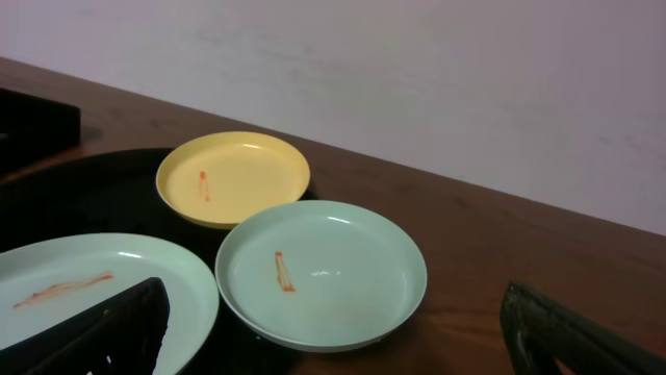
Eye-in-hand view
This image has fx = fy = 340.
The left-right offset of the yellow plate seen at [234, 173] with respect to the end effector is 126 mm to the left.
The picture puts the yellow plate at a depth of 439 mm.
